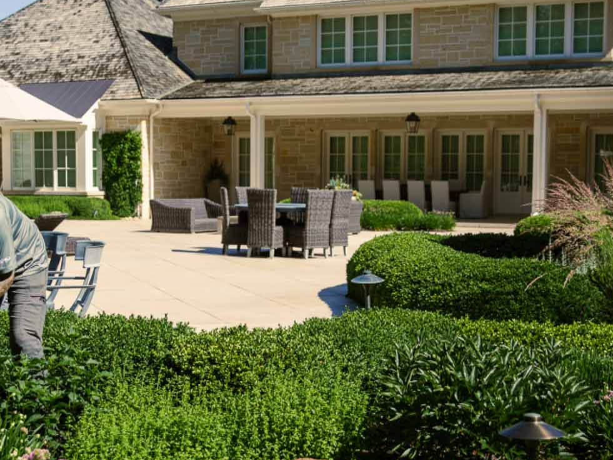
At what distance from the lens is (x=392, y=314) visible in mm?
8238

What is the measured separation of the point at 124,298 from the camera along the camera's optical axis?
1170cm

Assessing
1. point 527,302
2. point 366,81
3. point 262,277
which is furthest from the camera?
point 366,81

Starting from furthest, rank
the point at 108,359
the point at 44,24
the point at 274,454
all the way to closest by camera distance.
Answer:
1. the point at 44,24
2. the point at 108,359
3. the point at 274,454

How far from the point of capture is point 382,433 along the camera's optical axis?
5515 millimetres

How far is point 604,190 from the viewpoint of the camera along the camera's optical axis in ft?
73.0

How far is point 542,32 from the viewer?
2387cm

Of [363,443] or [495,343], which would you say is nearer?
[363,443]

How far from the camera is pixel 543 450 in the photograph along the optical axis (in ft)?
16.9

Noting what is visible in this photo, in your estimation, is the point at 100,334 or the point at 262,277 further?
the point at 262,277

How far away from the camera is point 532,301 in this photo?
8.55 meters

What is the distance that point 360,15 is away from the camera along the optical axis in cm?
2520

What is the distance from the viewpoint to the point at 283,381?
18.7 feet

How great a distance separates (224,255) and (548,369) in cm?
1191

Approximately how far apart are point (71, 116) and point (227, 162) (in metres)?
6.66

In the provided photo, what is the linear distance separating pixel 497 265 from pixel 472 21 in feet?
52.3

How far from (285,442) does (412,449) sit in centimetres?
65

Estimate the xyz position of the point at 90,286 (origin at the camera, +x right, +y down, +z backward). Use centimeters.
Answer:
(-185, 48, -872)

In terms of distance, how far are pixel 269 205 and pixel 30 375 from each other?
1115 cm

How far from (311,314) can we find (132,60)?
17.0 meters

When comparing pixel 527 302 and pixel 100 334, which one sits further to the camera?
pixel 527 302

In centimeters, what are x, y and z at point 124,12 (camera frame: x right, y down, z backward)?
(-511, -607, -2884)

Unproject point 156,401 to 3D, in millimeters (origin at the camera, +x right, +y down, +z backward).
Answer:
(-805, 920, -5455)
